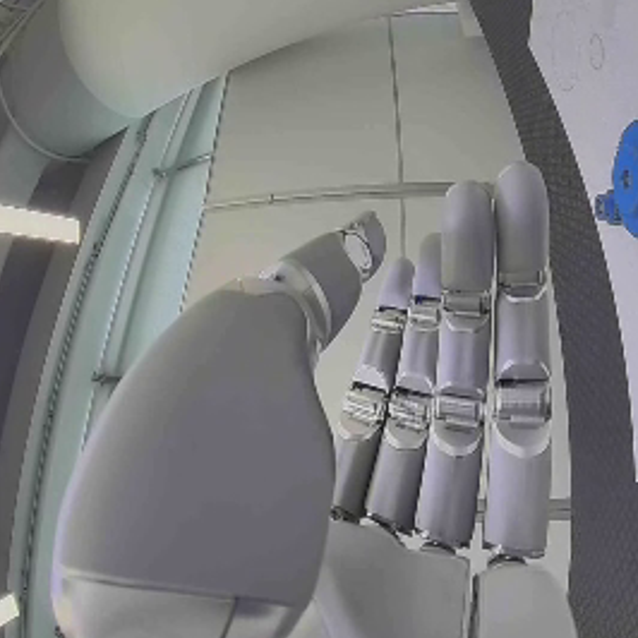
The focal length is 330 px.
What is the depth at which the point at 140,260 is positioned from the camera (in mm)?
1636

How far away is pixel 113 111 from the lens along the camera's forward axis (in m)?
1.333

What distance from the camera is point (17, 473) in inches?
46.82

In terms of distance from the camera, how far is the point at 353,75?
129.0 centimetres

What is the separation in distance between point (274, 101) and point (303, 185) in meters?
0.467

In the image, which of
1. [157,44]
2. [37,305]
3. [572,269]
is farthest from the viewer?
[37,305]

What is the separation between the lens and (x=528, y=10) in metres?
0.273

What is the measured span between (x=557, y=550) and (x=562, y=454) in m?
0.216

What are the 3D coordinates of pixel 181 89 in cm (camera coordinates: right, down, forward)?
(-59.7, -82.0, 124.0)

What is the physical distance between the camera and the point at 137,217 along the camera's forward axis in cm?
170.0

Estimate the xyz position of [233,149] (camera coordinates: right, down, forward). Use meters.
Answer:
(-0.390, -0.636, 1.422)

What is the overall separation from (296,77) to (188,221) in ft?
2.563

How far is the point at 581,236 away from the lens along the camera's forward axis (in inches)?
10.56

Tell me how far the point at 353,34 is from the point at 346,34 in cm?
3.7

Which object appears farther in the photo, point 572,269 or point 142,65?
point 142,65

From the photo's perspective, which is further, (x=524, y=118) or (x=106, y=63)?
(x=106, y=63)

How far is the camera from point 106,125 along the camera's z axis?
1405mm

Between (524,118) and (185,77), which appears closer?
(524,118)

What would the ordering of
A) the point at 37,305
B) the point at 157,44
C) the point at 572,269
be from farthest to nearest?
the point at 37,305, the point at 157,44, the point at 572,269

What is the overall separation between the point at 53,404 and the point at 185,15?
1632 millimetres

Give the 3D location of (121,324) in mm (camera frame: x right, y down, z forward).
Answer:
(-1064, 20, 1565)

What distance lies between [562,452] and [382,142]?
1019 mm

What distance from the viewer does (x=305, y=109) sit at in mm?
1329
